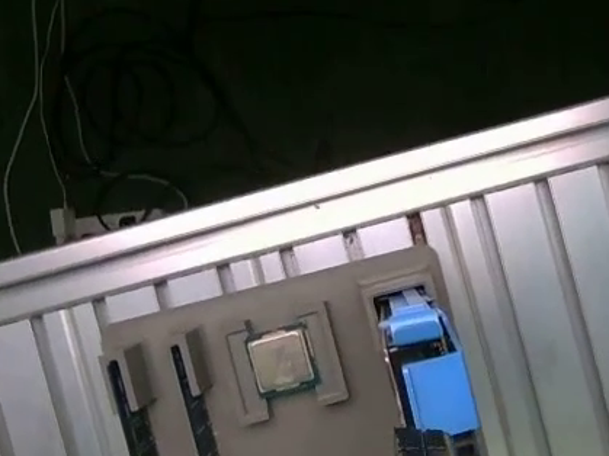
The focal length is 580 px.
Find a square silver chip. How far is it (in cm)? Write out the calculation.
Location: (282, 360)
Endpoints: (274, 331), (288, 389)
Size in the image = √((288 - 274)² + (389 - 331)²) = 60 px
Real size ≈ 3.4 cm
Distance from the camera = focal length × real size / size in the image = 580 × 3.4 / 60 = 32.9 cm
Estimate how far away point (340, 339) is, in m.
0.340
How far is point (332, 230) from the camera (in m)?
0.350
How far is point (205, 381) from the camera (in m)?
0.330
